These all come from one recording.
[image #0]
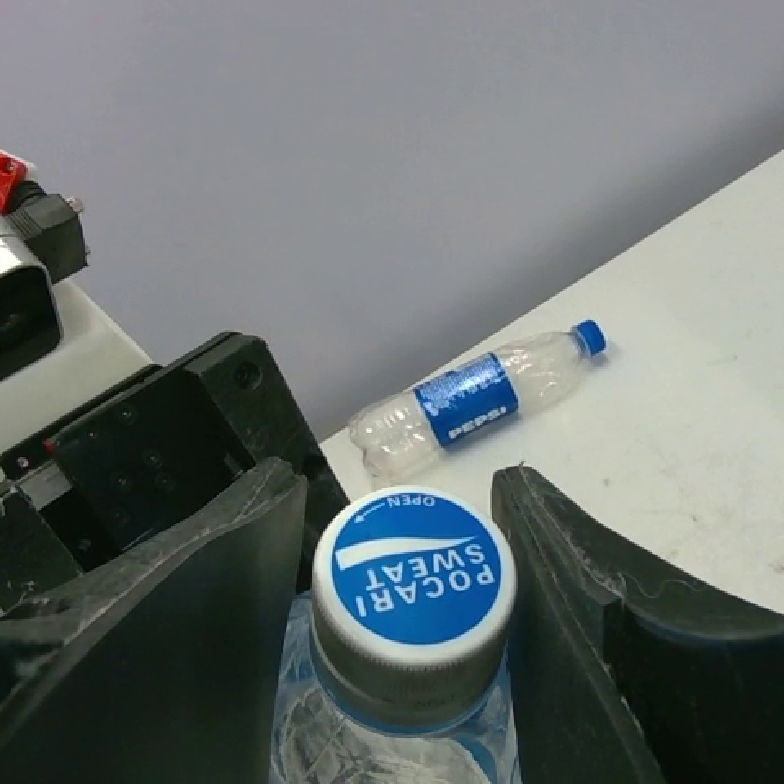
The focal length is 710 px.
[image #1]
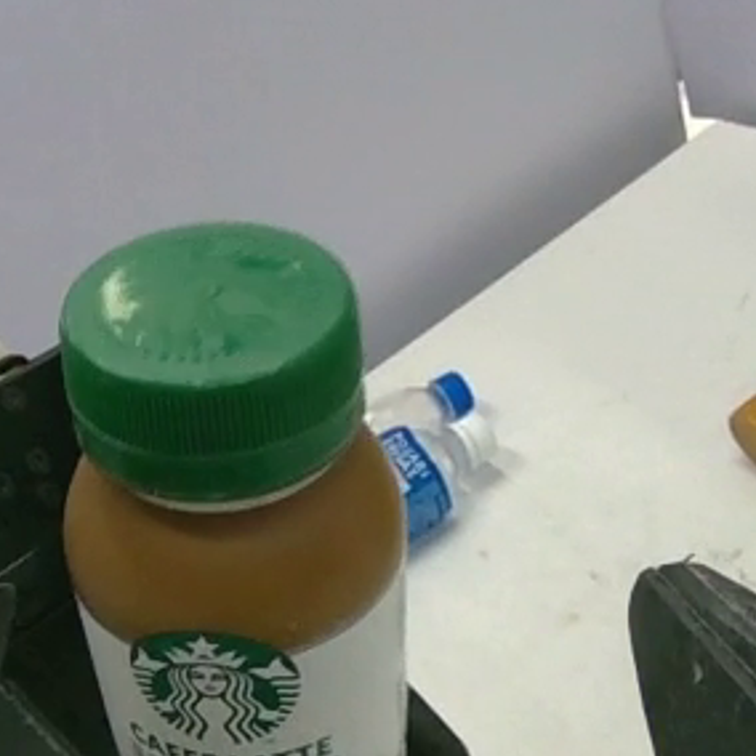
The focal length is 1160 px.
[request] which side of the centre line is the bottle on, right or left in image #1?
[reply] left
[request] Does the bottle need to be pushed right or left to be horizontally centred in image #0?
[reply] left
